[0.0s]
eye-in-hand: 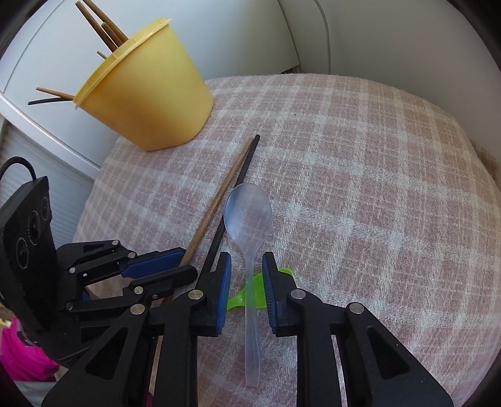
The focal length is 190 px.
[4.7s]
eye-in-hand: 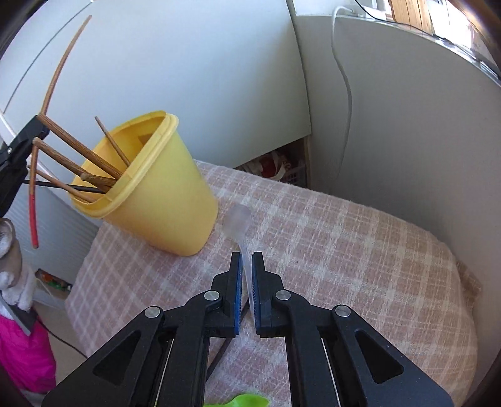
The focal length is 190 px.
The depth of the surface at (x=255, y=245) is 212 mm.
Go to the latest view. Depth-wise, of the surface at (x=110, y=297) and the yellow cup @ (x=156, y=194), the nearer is the yellow cup @ (x=156, y=194).
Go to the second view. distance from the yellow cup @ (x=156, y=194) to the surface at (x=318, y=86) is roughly 368 mm
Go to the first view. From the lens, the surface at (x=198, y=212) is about 171 mm away.
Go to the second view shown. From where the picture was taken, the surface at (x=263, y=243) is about 210 mm away.
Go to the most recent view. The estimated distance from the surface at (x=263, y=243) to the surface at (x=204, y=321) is 150 mm.
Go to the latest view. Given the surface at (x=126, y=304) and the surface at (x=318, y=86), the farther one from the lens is the surface at (x=318, y=86).
